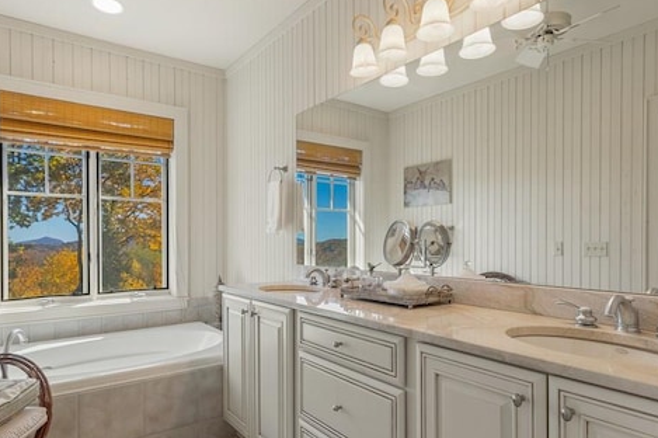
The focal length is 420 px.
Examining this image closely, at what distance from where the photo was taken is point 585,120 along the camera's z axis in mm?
1453

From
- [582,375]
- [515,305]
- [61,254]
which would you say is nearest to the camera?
[582,375]

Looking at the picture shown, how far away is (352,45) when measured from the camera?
7.74ft

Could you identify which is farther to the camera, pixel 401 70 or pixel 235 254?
pixel 235 254

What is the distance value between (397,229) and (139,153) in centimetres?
226

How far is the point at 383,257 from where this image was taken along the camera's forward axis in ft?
7.02

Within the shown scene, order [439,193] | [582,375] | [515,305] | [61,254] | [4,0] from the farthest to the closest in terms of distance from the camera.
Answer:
[61,254] > [4,0] > [439,193] > [515,305] > [582,375]

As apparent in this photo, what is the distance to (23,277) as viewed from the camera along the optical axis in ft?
9.30

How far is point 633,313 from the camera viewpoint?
49.8 inches

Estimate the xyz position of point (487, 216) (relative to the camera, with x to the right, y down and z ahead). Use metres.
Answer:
(0.63, 0.00, 1.73)

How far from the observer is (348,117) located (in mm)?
2371

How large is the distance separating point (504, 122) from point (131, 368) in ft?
7.23

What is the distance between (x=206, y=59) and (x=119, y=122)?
0.85 meters

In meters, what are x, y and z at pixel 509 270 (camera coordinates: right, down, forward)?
(0.69, 0.20, 1.65)

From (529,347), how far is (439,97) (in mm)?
1200

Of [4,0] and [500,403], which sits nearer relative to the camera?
[500,403]

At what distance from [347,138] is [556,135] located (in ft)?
3.64

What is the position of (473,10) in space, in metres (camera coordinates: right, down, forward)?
(0.56, -0.81, 1.74)

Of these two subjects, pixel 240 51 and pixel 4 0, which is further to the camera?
pixel 240 51

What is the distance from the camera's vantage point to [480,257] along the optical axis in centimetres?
175

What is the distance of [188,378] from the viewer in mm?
2371

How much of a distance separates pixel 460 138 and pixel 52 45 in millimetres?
2832

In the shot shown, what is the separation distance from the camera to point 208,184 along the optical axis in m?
3.55
